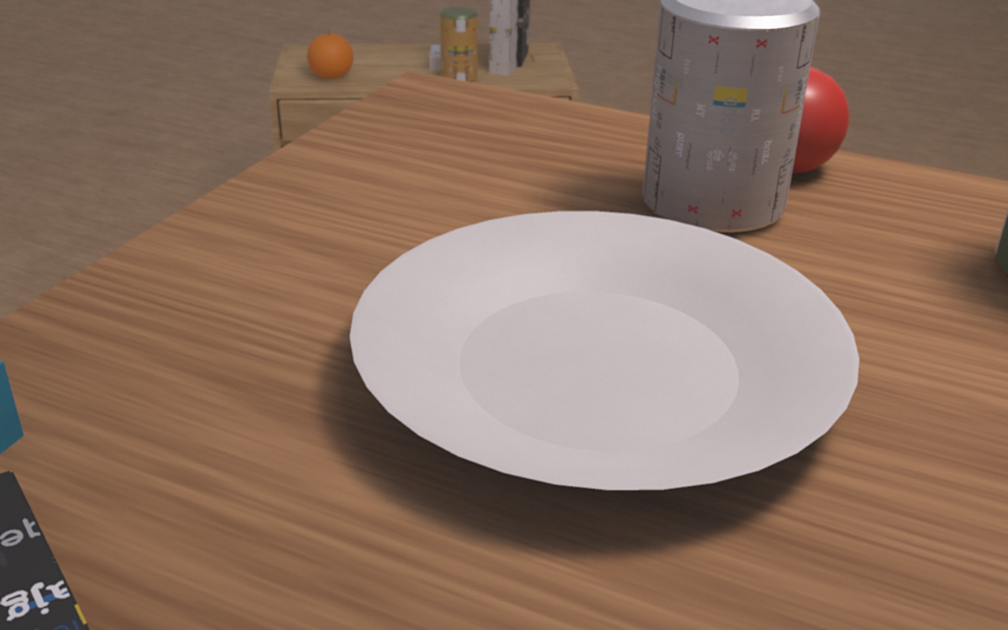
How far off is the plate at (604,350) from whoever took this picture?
0.446 meters
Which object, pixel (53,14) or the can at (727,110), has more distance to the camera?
pixel (53,14)
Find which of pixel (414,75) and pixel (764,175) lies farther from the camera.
pixel (414,75)
